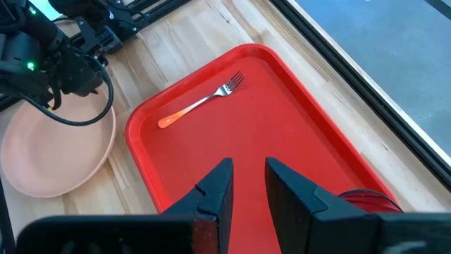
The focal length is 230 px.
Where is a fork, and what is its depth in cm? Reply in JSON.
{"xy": [226, 89], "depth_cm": 48.3}
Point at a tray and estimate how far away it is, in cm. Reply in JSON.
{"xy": [258, 123], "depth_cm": 45.5}
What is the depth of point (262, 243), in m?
0.390
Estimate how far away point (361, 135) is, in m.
0.424
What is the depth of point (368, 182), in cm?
38.8
